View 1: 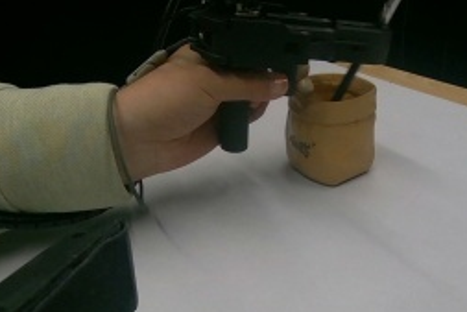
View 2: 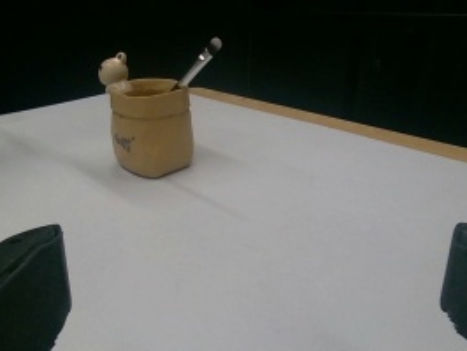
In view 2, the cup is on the left.
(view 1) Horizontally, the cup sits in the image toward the right.
